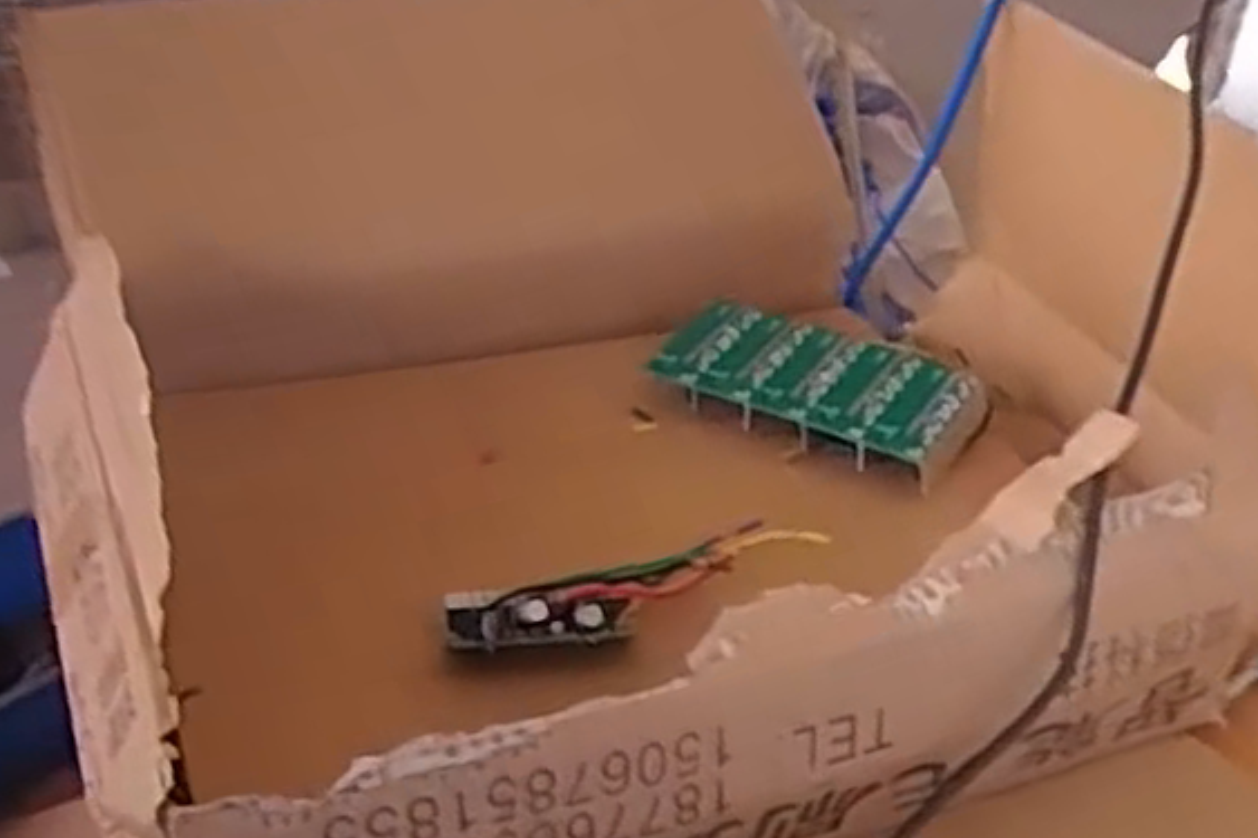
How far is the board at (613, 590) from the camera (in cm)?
61.7
